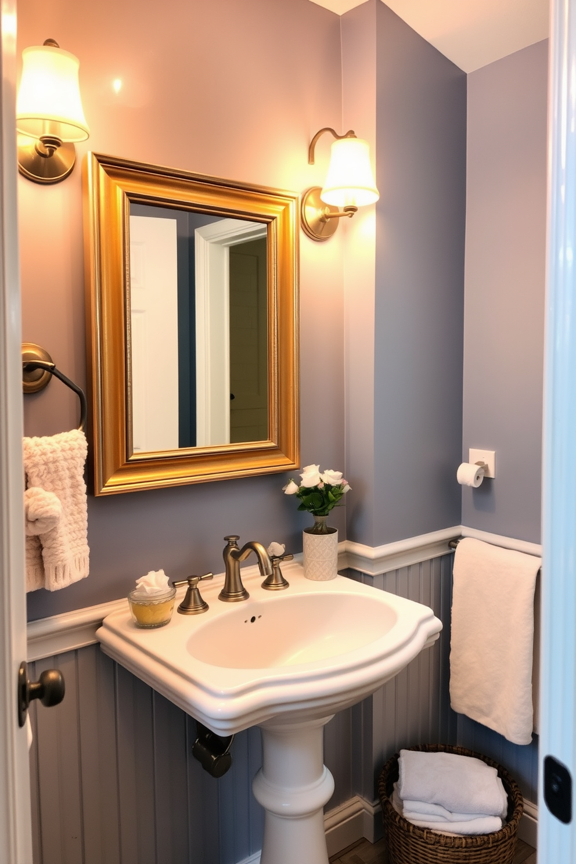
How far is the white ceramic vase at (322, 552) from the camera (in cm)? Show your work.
Opposite edges: (320, 516), (320, 581)
Physical size ≈ 16.9 cm
Size in the image = 581 − 516 = 65 px
Focal length ≈ 670 px
Depth = focal length × physical size / size in the image = 670 × 16.9 / 65 = 174.2 cm
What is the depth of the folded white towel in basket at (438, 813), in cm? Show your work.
Opposite edges: (391, 797), (496, 831)
Physical size ≈ 29.1 cm
Size in the image = √((496 − 391)² + (831 − 797)²) = 110 px
Depth = focal length × physical size / size in the image = 670 × 29.1 / 110 = 177.2 cm
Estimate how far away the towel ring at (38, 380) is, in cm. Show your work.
Opposite edges: (23, 342), (84, 431)
Physical size ≈ 21.0 cm
Size in the image = √((84 − 23)² + (431 − 342)²) = 108 px
Depth = focal length × physical size / size in the image = 670 × 21.0 / 108 = 130.3 cm
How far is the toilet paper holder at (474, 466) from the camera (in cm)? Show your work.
Opposite edges: (475, 449), (475, 487)
Physical size ≈ 11.9 cm
Size in the image = 487 − 449 = 38 px
Depth = focal length × physical size / size in the image = 670 × 11.9 / 38 = 209.8 cm
